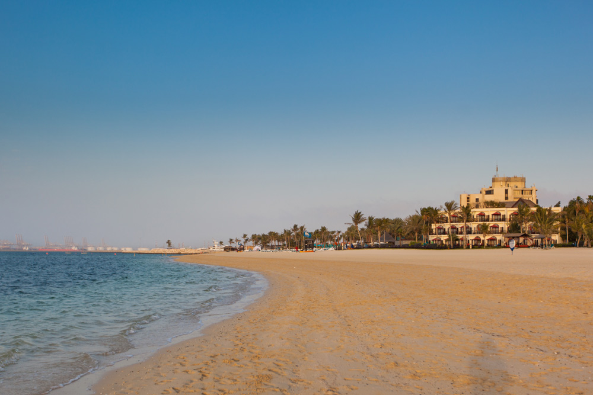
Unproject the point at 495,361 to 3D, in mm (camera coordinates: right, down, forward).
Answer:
(3550, 2931, 6918)

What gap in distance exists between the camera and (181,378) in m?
6.74

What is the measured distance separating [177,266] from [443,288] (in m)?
53.6

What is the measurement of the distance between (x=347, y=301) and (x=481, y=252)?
48.4m

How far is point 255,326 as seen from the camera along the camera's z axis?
1117cm

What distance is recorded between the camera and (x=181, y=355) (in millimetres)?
8500

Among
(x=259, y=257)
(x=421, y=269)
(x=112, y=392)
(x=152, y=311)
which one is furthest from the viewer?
(x=259, y=257)

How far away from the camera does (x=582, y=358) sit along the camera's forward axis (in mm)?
6867

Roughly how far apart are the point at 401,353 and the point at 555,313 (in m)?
6.03

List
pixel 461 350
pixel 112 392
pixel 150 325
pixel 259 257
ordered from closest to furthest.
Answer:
pixel 112 392, pixel 461 350, pixel 150 325, pixel 259 257

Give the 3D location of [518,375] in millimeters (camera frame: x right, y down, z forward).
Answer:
(3531, 2829, 6164)

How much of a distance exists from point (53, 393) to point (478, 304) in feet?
39.0

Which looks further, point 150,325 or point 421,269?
point 421,269

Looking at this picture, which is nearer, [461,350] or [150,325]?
[461,350]

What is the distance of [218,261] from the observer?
234 feet

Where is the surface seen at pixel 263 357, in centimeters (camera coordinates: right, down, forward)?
(-66, 323, 783)

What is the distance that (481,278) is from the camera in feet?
66.2

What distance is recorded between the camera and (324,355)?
25.3ft

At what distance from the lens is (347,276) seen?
25.2m

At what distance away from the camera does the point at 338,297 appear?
624 inches

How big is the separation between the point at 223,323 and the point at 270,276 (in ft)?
62.2

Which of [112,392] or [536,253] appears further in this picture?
[536,253]

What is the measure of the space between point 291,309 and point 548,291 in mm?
9728
